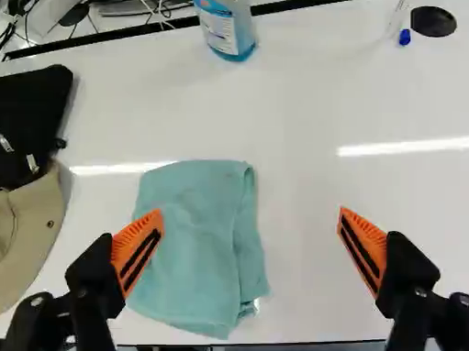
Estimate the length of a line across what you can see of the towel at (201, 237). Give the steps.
Real span: about 21.8 cm
Endpoints: (195, 332), (207, 161)
Span in the image = sqrt((207 - 195)^2 + (332 - 161)^2) = 171 px
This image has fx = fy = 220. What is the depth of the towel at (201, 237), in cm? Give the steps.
Distance = focal length * real span / span in the image = 220 * 21.8 / 171 = 28.0 cm
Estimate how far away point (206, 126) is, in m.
0.394
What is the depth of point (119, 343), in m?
0.284
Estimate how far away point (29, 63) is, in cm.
52.2
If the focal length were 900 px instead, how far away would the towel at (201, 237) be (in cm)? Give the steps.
Distance = focal length * real span / span in the image = 900 * 21.8 / 171 = 114.7 cm
